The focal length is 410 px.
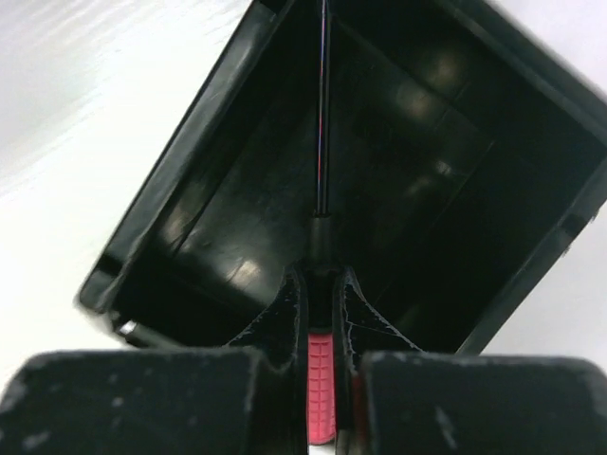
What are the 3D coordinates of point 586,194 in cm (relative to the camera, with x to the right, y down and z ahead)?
(9.1, -1.1, 12.5)

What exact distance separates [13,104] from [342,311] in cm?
18.0

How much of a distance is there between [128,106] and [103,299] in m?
0.089

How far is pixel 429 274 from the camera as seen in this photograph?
7.58 inches

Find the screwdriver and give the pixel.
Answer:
(320, 380)

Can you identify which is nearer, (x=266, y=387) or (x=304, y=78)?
(x=266, y=387)

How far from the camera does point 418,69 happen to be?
17.9 centimetres

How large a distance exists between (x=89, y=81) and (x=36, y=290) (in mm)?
105

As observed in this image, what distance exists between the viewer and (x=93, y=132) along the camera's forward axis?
7.48 inches

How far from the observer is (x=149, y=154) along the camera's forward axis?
19.2cm

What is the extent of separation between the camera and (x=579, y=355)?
0.712ft

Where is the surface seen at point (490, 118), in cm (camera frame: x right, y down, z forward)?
(8.4, -4.9, 17.8)

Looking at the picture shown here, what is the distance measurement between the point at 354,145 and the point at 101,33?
11.9cm

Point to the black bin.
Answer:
[203, 180]

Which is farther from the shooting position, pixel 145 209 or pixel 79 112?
pixel 79 112

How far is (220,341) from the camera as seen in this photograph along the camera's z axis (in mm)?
187

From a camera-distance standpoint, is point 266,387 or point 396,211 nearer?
point 266,387

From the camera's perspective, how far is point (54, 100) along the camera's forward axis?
187 millimetres

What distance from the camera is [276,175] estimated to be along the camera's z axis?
19.4 cm
